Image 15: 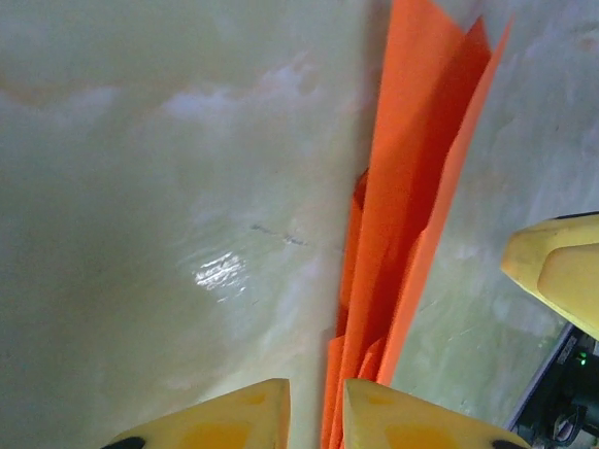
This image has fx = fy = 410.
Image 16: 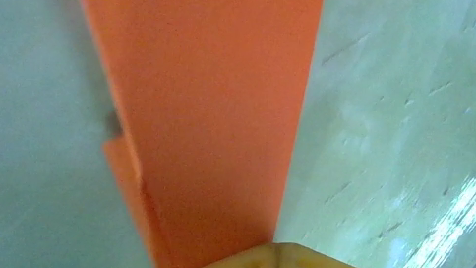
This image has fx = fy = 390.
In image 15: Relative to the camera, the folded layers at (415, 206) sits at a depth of 5.7 inches.
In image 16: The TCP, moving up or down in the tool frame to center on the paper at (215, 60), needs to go 1.9 inches up.
